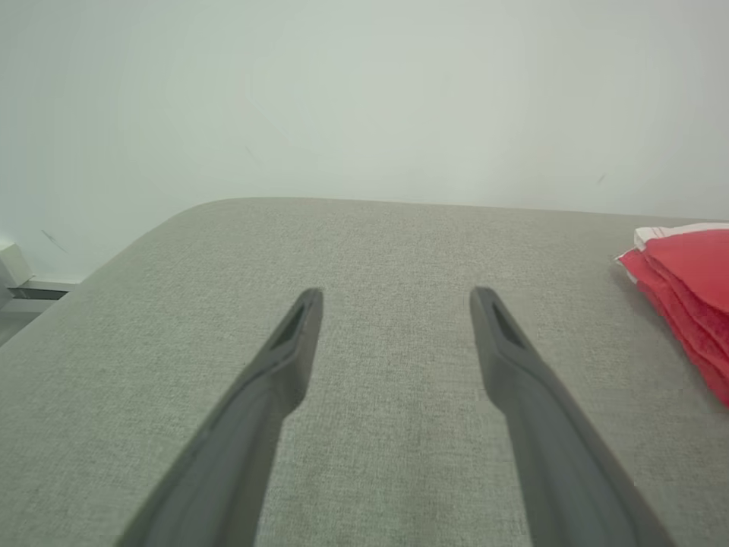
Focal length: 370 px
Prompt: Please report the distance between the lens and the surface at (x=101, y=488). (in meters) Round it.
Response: Estimated at 0.18 meters.

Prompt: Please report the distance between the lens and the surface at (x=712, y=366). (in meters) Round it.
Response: Estimated at 0.19 meters.

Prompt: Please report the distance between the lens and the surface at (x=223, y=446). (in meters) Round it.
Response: Estimated at 0.06 meters.

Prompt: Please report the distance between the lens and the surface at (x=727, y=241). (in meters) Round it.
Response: Estimated at 0.24 meters.

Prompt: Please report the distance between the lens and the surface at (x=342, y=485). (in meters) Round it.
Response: Estimated at 0.18 meters.

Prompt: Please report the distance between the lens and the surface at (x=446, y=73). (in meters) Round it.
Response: Estimated at 0.53 meters.

